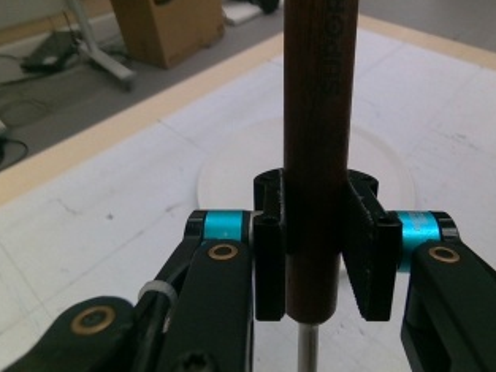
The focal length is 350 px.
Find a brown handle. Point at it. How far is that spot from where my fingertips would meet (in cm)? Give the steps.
Where the fingertips would meet: pixel (308, 204), depth: about 11.4 cm
Brown handle: pixel (322, 11), depth: about 7.8 cm
Forward = object depth - fingertip depth = 7.8 - 11.4 = -3.6 cm
Right of the fingertips: about 0.0 cm
Down from the fingertips: about -4.6 cm
Total distance = sqrt(forward^2 + right^2 + down^2) = sqrt((-3.6)^2 + 0.0^2 + (-4.6)^2) = 5.8 cm
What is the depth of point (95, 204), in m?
0.334
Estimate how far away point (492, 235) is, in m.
0.305
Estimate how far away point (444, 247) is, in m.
0.072
